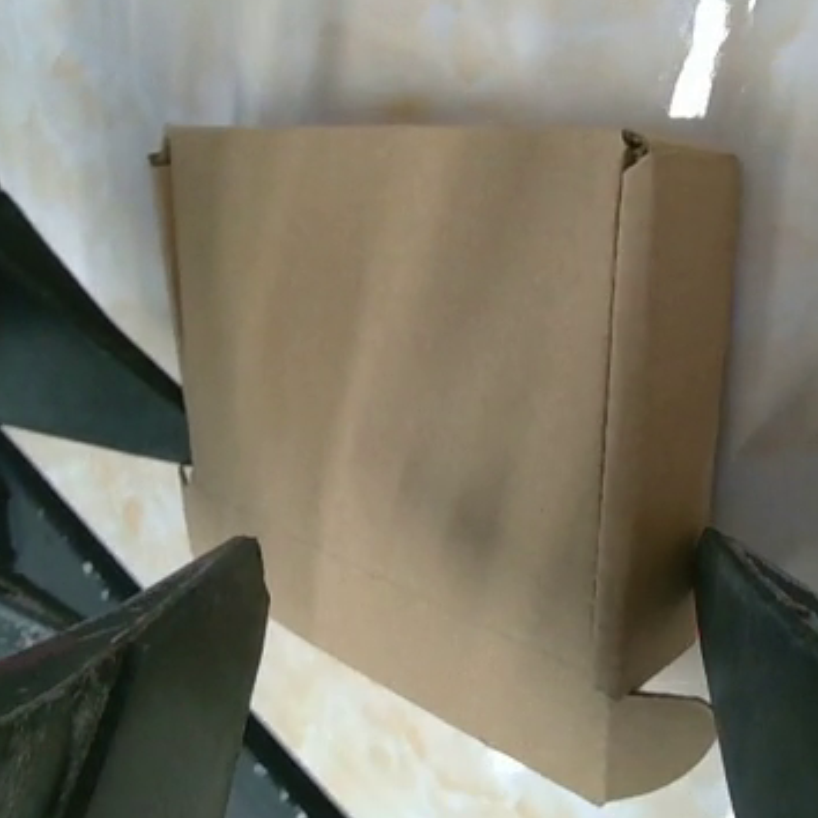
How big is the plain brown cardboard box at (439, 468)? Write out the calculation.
Actual size ≈ 10.5 cm
Edges: (435, 711), (447, 127)
Size in the image = √((447 - 435)² + (711 - 127)²) = 584 px
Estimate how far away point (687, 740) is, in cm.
15.5
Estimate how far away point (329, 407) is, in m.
0.175
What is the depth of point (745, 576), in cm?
12.5
